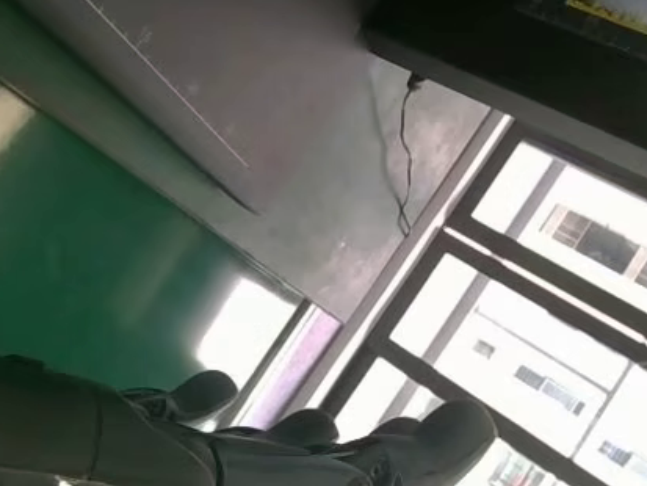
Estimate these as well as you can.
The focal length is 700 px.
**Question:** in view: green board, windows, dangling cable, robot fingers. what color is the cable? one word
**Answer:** Black

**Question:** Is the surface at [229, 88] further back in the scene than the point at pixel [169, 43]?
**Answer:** yes

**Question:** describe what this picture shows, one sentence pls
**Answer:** A tilted view of a room with a green board, a grey wall with a dangling cord, bright windows facing another building, and dark robotic fingers along the bottom edge.

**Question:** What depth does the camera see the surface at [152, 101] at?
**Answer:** 34.5 centimeters

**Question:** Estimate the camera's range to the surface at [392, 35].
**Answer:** 44.8 centimeters

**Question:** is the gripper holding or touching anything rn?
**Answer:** Nothing that I can see

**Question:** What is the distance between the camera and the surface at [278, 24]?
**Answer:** 38.9 centimeters

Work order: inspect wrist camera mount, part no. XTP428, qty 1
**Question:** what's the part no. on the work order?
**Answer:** The part number is XTP428.

